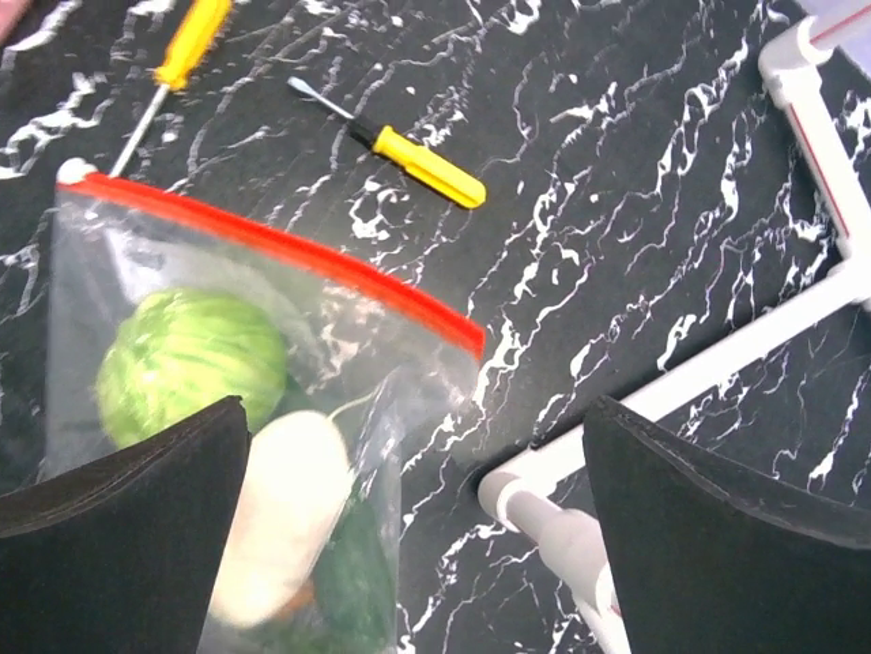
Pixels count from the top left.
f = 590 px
- what's the forward distance to the orange-red zipper located at 286,245 from the fingertips along the tool axis
I need it in cm.
- Counting only the direction the gripper points, the orange-red zipper located at 286,245 is ahead of the jaw tips by 10.7 cm.
- what's the forward distance to the yellow-handled screwdriver located at 410,156 from the fingertips along the tool axis
I need it in cm.
- Counting only the direction the gripper points, the yellow-handled screwdriver located at 410,156 is ahead of the jaw tips by 26.0 cm.
- what's the forward distance to the white radish located at 298,476 from the fingertips along the tool axis
I need it in cm.
- Counting only the direction the gripper points, the white radish located at 298,476 is ahead of the jaw tips by 4.2 cm.
